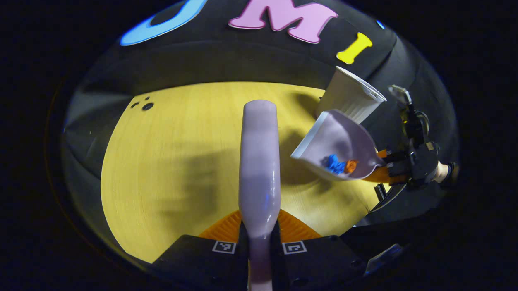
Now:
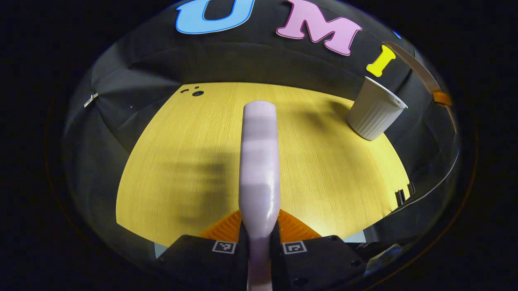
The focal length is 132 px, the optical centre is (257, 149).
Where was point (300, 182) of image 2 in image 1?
hidden
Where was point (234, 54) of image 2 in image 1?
[181, 56]
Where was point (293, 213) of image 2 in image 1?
hidden
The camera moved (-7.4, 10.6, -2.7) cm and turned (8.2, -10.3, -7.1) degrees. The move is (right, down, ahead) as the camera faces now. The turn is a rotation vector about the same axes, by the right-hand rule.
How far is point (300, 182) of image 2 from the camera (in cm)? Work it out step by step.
Match in image 1: hidden, so can't triangulate
Depth ≈ 29.7 cm
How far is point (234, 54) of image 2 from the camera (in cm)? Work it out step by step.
Match in image 1: (181, 56)
Lens distortion: too large to triangulate
Depth ≈ 44.7 cm
